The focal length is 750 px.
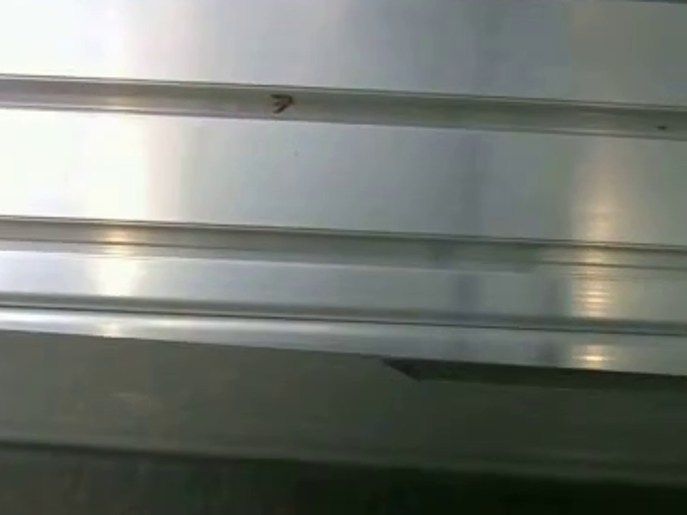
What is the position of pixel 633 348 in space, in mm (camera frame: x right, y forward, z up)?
(86, 223, -27)

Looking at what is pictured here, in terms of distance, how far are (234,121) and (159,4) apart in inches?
1.58

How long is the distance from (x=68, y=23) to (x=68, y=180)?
0.045m

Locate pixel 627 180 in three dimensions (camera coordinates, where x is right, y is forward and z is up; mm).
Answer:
(85, 227, 23)

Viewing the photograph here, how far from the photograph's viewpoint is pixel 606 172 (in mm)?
227

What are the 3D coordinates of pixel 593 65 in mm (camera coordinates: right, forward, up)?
(74, 228, 57)

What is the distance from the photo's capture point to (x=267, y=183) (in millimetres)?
224

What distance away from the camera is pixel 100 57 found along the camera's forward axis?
0.222 metres

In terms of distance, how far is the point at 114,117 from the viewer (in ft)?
0.735

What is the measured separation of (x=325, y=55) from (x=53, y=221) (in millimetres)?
94

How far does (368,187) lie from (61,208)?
0.300 ft

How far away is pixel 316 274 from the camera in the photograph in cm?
22.4

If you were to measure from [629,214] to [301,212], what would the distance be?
0.321ft

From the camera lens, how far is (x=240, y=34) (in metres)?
0.224

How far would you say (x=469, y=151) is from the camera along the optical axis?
0.744 feet

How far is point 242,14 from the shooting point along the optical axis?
22.5 cm

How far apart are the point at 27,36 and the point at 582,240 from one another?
0.173 meters

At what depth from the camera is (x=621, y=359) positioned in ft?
0.724
